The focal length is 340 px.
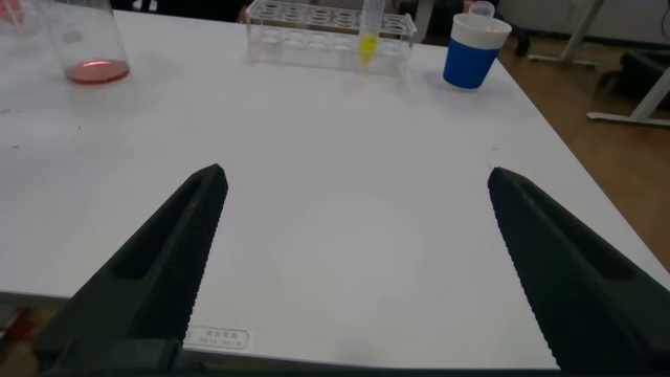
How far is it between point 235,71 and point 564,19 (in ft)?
12.50

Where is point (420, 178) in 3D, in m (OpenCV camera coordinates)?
(0.090, -0.014, 0.350)

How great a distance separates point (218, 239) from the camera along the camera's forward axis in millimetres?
272

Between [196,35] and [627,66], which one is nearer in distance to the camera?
[196,35]

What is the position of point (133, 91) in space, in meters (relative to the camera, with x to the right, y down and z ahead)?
(-0.251, -0.127, 0.425)

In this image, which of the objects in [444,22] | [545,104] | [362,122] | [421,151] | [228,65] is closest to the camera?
[421,151]

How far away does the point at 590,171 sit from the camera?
64.91 inches

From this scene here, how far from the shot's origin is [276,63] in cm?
51.9

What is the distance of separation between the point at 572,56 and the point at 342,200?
3214 millimetres

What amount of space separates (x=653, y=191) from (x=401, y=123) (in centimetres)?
183.6

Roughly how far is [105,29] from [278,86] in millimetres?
213

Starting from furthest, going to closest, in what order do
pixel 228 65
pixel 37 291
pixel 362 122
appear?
pixel 228 65
pixel 362 122
pixel 37 291

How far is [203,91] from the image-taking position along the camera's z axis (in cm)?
44.0

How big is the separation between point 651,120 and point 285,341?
271.1cm

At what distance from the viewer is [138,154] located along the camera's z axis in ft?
1.11

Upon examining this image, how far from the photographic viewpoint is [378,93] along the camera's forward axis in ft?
1.57

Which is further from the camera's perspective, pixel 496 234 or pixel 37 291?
pixel 496 234

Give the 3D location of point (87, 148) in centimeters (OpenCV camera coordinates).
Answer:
(-24.6, -4.4, 33.7)

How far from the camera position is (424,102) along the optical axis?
1.543 ft

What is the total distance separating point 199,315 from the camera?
0.739 feet

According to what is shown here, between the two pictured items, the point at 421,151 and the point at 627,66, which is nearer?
the point at 421,151

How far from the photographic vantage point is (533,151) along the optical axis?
1.328ft

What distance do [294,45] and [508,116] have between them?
321mm
